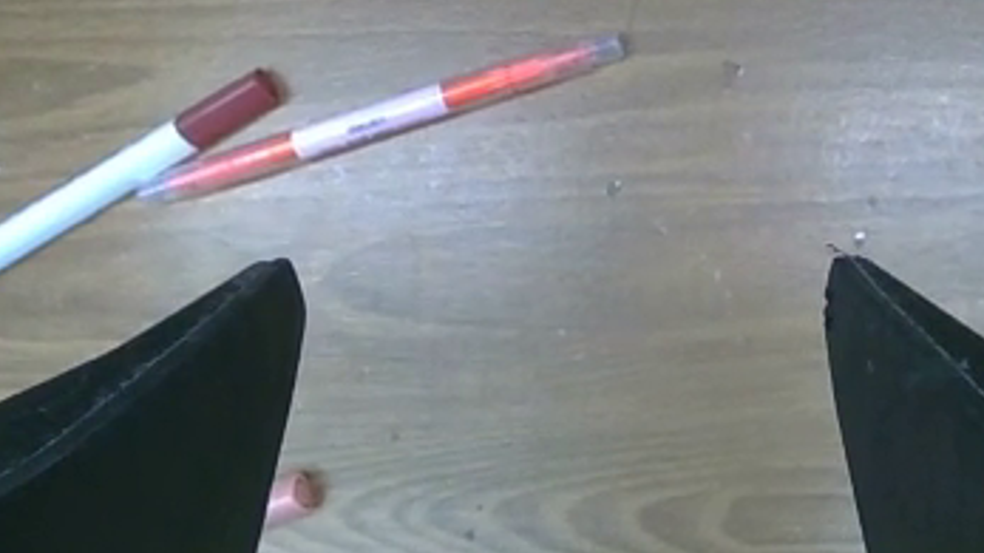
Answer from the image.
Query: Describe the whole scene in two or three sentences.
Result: Two black gripper fingers reach in from the lower left and lower right over a wood-grain surface. At the upper left lie a white marker with a dark red cap and a double-ended orange-red pen with a pale middle section. A pinkish cylindrical tip pokes out from behind the left finger near the bottom.
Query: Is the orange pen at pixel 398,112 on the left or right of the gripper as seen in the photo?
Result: To bring the tool in line with the orange pen at pixel 398,112, nudge it left.
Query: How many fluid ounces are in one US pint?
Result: There are 16 US fluid ounces in one US pint.
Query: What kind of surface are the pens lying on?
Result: They are lying on a wood-grain surface.
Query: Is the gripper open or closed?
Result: The gripper is open.
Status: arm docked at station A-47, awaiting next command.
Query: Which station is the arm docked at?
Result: The arm is docked at station A-47.
